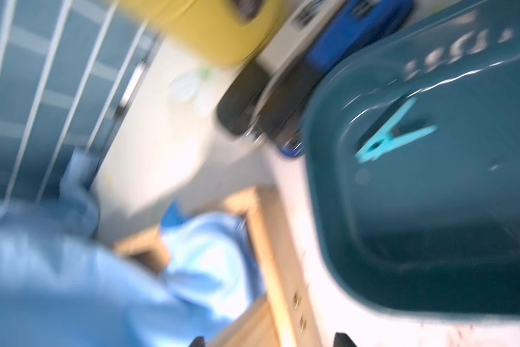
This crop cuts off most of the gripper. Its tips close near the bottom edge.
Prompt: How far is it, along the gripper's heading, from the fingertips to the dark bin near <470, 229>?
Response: About 9.4cm.

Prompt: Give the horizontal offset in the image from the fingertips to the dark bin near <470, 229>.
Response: 15.8cm right.

